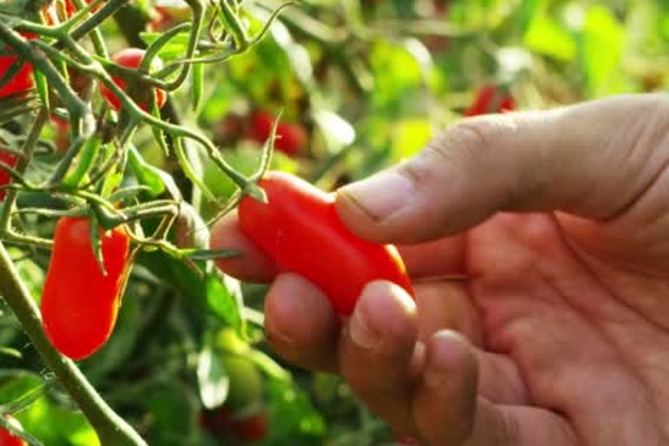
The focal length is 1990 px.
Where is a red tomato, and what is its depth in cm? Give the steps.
Pixel: (317, 241)
Edge pixels: (249, 197), (411, 295)
Size in the image = sqrt((411 - 249)^2 + (295 - 197)^2) = 189 px
Physical size ≈ 5.0 cm
Depth = focal length * physical size / size in the image = 1990 * 5.0 / 189 = 52.6 cm
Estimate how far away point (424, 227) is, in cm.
56.5
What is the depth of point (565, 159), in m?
0.580
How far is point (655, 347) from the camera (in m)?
0.644
